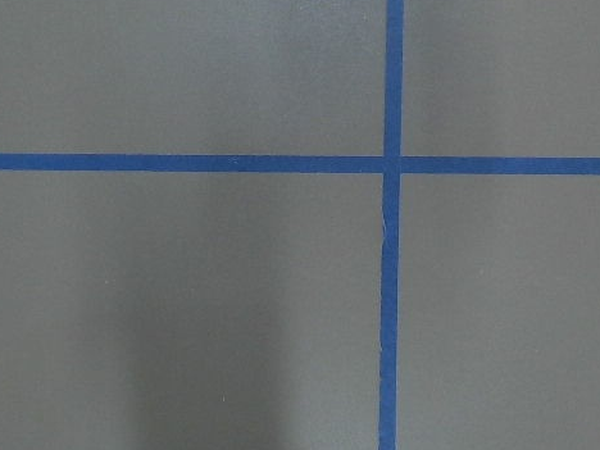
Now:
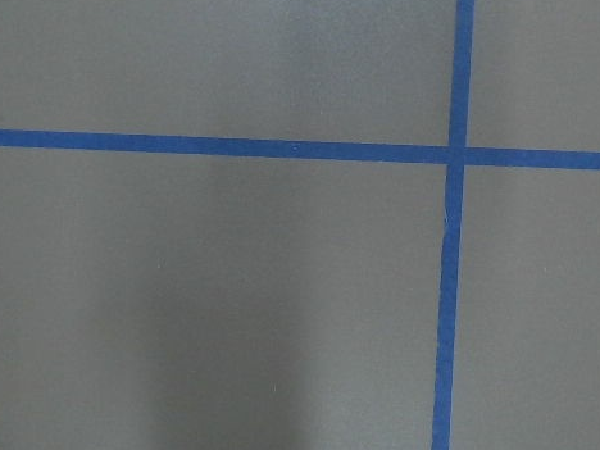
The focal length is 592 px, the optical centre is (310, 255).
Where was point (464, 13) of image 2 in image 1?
[394, 28]
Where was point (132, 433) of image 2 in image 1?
[84, 447]
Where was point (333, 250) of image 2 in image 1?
[276, 260]
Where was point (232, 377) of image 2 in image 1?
[181, 388]
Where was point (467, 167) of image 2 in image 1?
[403, 175]
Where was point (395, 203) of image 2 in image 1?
[335, 212]
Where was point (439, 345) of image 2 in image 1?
[382, 349]
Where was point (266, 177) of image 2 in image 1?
[208, 191]
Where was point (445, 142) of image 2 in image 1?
[381, 152]
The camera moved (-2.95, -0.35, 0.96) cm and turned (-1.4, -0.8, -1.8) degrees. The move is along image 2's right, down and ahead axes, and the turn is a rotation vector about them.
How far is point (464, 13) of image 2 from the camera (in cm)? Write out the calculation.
In image 1: (394, 28)
Lens distortion: small
With the camera's turn undone = (394, 28) rotated by (1.4, 0.8, 1.8) degrees = (411, 14)
Parallax in x = 411 - 464 = -53 px
Pixels from centre = 411 - 310 = 101 px
Depth = (focal length × move right - pixels from centre × move ahead) / parallax = (592 × (-2.95) - 101 × 0.96) / (-53) = (-1746.4 - 96.96) / (-53) = -1843.36 / (-53) = 34.8 cm
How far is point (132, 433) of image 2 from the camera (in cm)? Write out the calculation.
In image 1: (84, 447)
Lens distortion: small
With the camera's turn undone = (84, 447) rotated by (1.4, 0.8, 1.8) degrees = (89, 423)
Parallax in x = 89 - 132 = -43 px
Pixels from centre = 89 - 310 = -221 px
Depth = (focal length × move right - pixels from centre × move ahead) / parallax = (592 × (-2.95) - (-221) × 0.96) / (-43) = (-1746.4 - (-212.16)) / (-43) = -1534.24 / (-43) = 35.7 cm
